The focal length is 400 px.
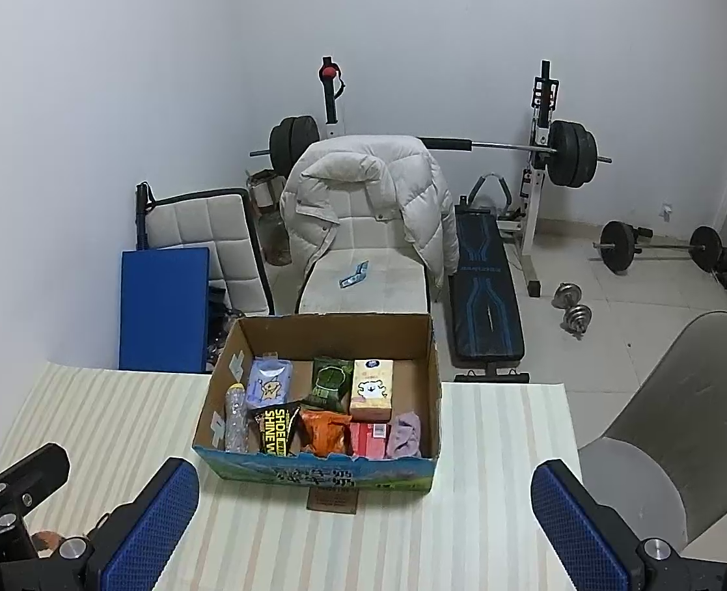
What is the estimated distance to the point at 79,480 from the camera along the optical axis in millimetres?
535

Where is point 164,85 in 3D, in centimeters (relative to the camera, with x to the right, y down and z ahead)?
(-69.4, -76.7, 116.1)

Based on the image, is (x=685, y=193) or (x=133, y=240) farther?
(x=685, y=193)

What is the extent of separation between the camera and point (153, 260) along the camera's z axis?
3.566 feet

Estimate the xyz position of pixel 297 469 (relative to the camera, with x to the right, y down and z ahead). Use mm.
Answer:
(-85, 222, 477)

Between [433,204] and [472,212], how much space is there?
2.476 feet

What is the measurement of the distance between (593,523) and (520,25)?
6.924ft

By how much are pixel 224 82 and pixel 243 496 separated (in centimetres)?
172.6

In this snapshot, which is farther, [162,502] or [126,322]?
[126,322]

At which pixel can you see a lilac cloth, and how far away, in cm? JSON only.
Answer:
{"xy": [406, 434], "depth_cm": 52.3}

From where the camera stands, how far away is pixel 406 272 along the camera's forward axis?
134.9 centimetres

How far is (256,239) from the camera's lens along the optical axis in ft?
3.84

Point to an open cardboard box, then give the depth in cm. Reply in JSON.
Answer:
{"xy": [435, 386], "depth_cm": 53.6}

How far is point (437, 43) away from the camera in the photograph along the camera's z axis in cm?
164.1

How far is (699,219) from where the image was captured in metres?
1.89

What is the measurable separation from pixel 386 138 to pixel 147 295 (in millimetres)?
909

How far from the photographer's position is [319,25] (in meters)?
1.63

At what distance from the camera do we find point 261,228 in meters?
2.08

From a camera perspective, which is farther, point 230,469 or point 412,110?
point 412,110

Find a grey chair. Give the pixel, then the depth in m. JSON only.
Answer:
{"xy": [705, 412], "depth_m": 0.595}

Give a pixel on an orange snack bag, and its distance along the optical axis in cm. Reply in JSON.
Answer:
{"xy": [326, 431], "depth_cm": 53.9}
